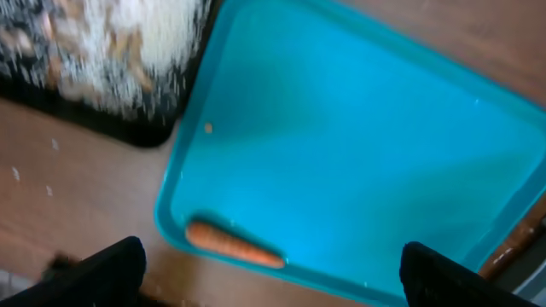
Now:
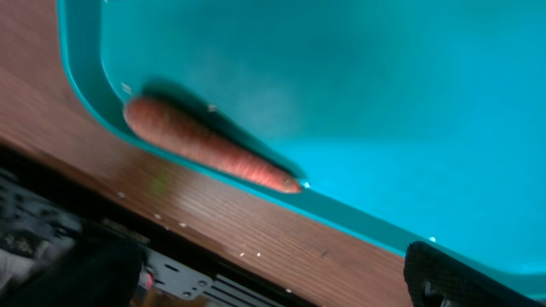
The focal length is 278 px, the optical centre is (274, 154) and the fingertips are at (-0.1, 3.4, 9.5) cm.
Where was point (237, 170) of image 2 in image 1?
[249, 257]
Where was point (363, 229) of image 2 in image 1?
[325, 284]
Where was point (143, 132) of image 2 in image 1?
[199, 241]
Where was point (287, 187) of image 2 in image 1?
[277, 264]
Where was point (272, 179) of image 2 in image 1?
[269, 260]
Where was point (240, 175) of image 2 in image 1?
[250, 260]
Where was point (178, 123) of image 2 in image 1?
[217, 233]
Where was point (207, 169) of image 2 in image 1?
[231, 260]
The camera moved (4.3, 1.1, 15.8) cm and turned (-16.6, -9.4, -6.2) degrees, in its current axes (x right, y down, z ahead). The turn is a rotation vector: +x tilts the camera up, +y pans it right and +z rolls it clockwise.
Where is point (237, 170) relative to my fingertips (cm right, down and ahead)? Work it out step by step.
Same point in image 1: (249, 257)
Lens distortion: small
Without the rotation = (249, 257) rotated by (16.6, 9.4, 6.2) degrees = (289, 171)
Parallax in x = 289 - 237 = 52 px
Pixels from centre = 289 - 274 = 15 px
Depth = (focal length × move right - pixels from centre × move ahead) / parallax = (278 × 4.3 - 15 × 15.8) / 52 = (1195.4 - 237) / 52 = 958.4 / 52 = 18.4 cm
Right of the camera = (x - centre x) × depth / focal length = (237 - 274) × 18.4 / 278 = -2.4 cm
Down from the camera = (y - centre y) × depth / focal length = (170 - 154) × 18.4 / 278 = 1.1 cm
From the fingertips = (right, down, depth) - fingertips = (-2.4, 1.1, 18.4) - (-0.1, 3.4, 9.5) = (-2.3, -2.3, 8.9) cm
Between the fingers? no
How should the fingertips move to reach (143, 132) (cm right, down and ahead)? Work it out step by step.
Same point in image 1: (199, 241)
Lens distortion: small
Without the rotation = (199, 241) rotated by (16.6, 9.4, 6.2) degrees = (244, 151)
Parallax in x = 244 - 143 = 101 px
Pixels from centre = 244 - 274 = -30 px
Depth = (focal length × move right - pixels from centre × move ahead) / parallax = (278 × 4.3 - (-30) × 15.8) / 101 = (1195.4 - (-474)) / 101 = 1669.4 / 101 = 16.5 cm
Right of the camera = (x - centre x) × depth / focal length = (143 - 274) × 16.5 / 278 = -7.8 cm
Down from the camera = (y - centre y) × depth / focal length = (132 - 154) × 16.5 / 278 = -1.3 cm
From the fingertips = (right, down, depth) - fingertips = (-7.8, -1.3, 16.5) - (-0.1, 3.4, 9.5) = (-7.7, -4.7, 7.0) cm
Between the fingers? no
